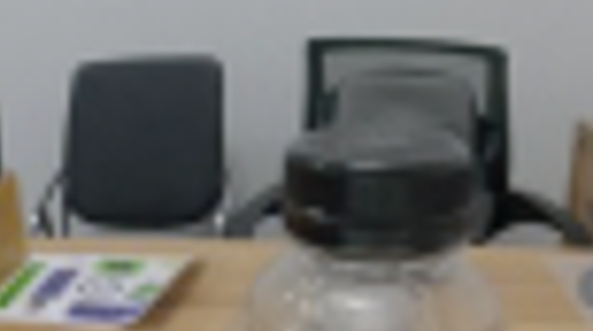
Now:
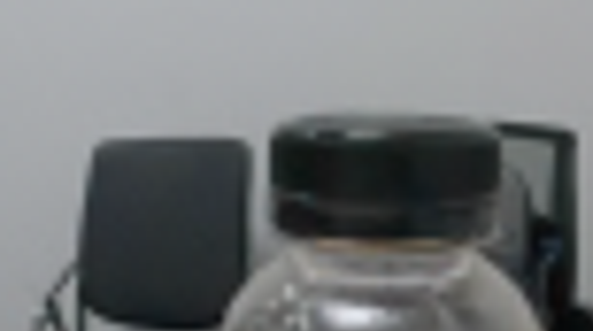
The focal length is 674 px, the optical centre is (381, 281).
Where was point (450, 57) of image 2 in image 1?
out of view
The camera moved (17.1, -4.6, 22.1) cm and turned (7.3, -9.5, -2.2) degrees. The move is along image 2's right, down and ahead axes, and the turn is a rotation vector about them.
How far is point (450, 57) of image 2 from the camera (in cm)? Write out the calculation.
In image 1: out of view, so can't triangulate
Estimated depth ≈ 137.9 cm
